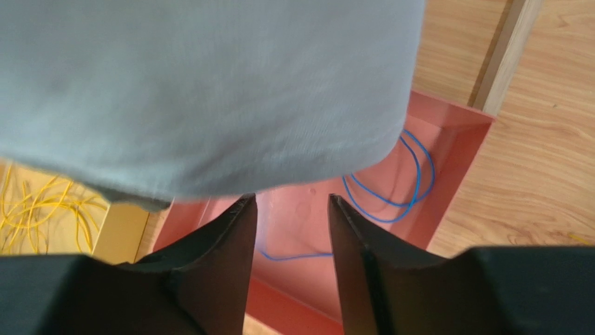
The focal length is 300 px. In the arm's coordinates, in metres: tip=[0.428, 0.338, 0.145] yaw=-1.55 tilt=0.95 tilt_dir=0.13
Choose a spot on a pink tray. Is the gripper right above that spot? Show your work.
Pink tray: pixel (292, 296)
Spot straight below the gripper: (315, 193)
Offset right in the picture ≈ -0.023 m
Offset up in the picture ≈ -0.093 m
Picture right, in the arm's axes = (cos(yaw), sin(yaw)) = (cos(-1.55), sin(-1.55)) = (0.021, -1.000)
Picture up, in the arm's axes = (-sin(yaw), cos(yaw)) = (1.000, 0.021)
Move = offset right × picture right + offset up × picture up = -0.023 × (0.021, -1.000) + (-0.093) × (1.000, 0.021) = (-0.093, 0.021) m
Target = tip + move = (0.428, 0.338) + (-0.093, 0.021) = (0.335, 0.359) m
Length of the move = √((-0.093)² + 0.021²) = 0.095 m
Lined up (within 0.02 m)? 0.095 ≥ 0.02, so no
